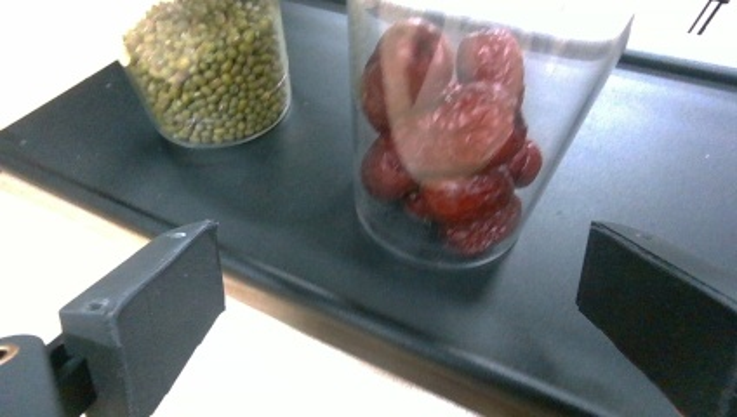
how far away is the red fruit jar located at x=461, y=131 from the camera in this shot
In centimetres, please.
9 centimetres, roughly.
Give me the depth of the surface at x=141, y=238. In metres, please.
0.14 metres or so.
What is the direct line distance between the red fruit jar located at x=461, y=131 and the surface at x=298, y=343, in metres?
About 0.08 metres apart.
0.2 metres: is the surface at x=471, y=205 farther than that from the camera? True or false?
False
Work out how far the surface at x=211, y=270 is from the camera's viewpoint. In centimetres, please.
Its depth is about 8 centimetres.
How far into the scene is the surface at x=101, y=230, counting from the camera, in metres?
The depth is 0.15 metres.
